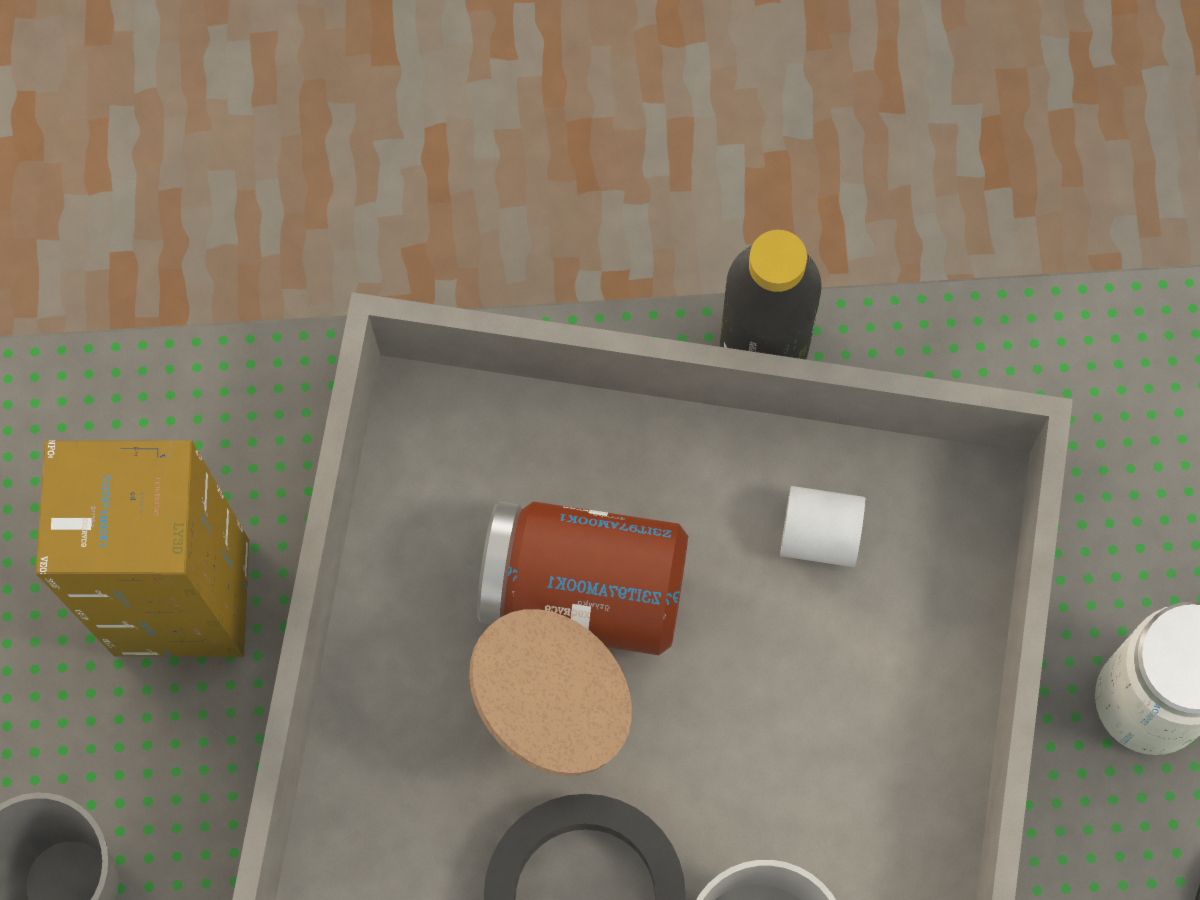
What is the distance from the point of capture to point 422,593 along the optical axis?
4.848ft

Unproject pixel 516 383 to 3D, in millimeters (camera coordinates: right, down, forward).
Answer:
(-48, -38, 1511)

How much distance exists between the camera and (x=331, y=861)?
56.57 inches

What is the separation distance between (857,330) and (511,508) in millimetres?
239

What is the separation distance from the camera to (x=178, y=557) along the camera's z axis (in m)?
1.278

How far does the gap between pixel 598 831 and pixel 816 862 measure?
120 millimetres

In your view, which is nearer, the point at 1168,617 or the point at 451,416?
the point at 1168,617

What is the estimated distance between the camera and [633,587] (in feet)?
4.606

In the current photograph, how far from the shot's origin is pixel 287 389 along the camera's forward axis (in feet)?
4.969

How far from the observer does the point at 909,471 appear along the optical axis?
58.83 inches

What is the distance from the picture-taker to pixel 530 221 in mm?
2519

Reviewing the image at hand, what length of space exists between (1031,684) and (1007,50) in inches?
50.97

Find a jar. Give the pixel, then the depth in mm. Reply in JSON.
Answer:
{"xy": [585, 571], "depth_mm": 1406}

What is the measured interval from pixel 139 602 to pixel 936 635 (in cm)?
44.3

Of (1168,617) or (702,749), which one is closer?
(1168,617)

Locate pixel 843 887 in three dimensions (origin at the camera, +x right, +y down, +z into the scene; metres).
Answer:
(0.133, 0.238, 1.430)

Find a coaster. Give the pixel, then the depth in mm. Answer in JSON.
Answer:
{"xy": [550, 692], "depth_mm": 1380}

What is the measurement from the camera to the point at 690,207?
2521 mm
